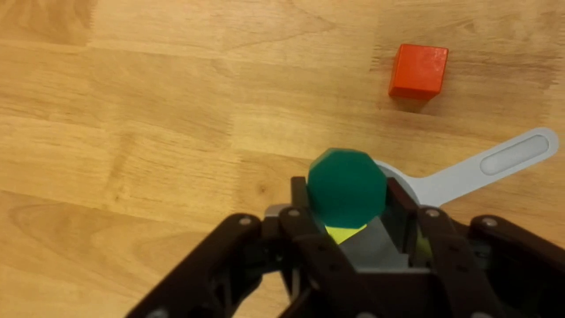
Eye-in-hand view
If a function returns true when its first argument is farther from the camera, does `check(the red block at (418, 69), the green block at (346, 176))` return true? Yes.
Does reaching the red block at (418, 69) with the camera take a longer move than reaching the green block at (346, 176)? Yes.
